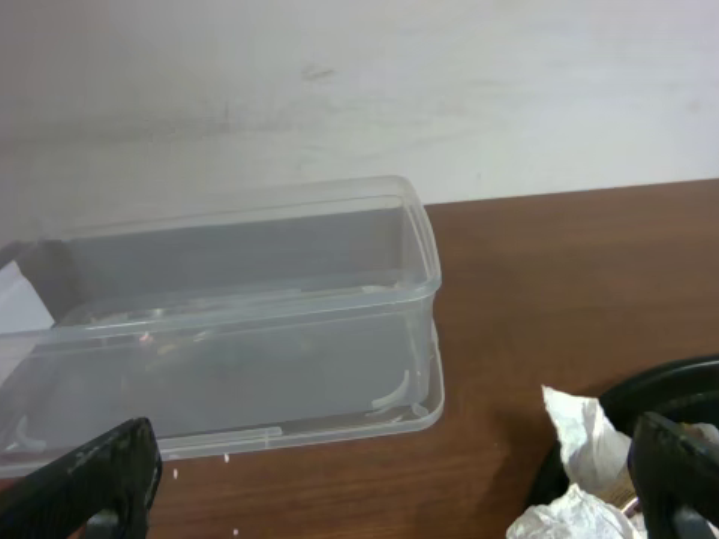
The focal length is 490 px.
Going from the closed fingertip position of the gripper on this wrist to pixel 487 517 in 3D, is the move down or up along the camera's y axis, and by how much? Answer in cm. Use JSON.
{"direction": "down", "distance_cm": 10.0}

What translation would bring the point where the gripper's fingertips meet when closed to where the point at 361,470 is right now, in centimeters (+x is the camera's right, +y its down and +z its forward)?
(-0.5, 8.7, 19.7)

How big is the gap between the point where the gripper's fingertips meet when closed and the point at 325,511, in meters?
0.205

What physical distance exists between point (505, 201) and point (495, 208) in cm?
2.6

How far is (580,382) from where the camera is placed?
0.331 metres

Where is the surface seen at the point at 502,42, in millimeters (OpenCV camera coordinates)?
(160, -253, 530)

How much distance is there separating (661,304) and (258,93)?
1.537 ft

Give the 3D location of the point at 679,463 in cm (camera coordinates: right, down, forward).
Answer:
(5.3, 3.2, 7.6)

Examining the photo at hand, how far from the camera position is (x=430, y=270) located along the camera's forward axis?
281 mm

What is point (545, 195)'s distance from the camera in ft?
2.023

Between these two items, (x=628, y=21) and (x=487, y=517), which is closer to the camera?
(x=487, y=517)

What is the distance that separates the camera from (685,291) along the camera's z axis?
0.408 meters

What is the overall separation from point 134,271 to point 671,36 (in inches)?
24.45

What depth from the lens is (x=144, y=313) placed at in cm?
46.5

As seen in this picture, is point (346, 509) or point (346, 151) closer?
point (346, 509)

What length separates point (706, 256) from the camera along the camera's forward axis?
452 millimetres

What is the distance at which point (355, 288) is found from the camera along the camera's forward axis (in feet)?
1.506

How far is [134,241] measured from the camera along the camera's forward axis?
44.4 cm

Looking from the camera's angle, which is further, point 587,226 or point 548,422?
point 587,226

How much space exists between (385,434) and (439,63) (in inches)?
16.39

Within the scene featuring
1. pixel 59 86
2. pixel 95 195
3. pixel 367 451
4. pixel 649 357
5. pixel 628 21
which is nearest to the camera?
pixel 367 451

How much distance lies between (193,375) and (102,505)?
22.4 cm

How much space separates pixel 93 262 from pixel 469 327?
0.338 m

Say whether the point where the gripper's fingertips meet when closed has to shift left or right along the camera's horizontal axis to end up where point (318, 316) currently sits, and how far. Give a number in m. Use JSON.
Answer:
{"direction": "left", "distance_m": 0.029}

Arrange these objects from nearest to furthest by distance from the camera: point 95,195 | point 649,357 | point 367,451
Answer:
point 367,451 < point 649,357 < point 95,195

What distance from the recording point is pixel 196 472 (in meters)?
0.306

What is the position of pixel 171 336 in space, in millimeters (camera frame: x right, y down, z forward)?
(-104, 37, 278)
